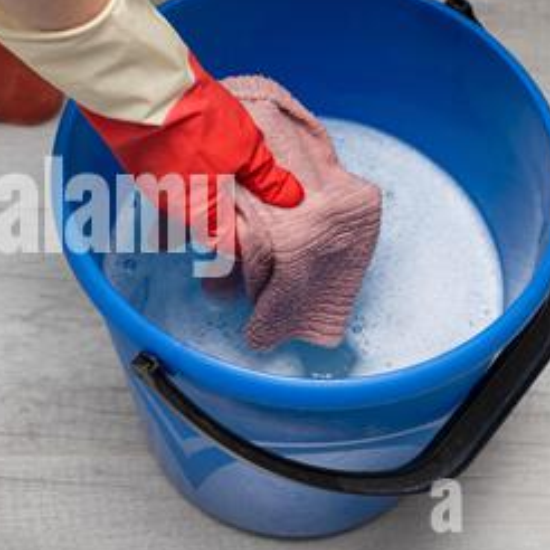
distance the red rubber glove at (150, 103) and the blue plastic bucket at (399, 410) 22.5 centimetres
Need depth of the pink cloth from the camera. 122.6 centimetres
Please tell me the depth of the blue plastic bucket as seen from the camera. 119.3 centimetres
depth of the red rubber glove 114.1 centimetres
What's the camera's distance to the bucket rim? 113.0 centimetres
Need to know if the beige glove cuff at (101, 52) is further from the camera than the spot at (546, 486). Yes or no? no
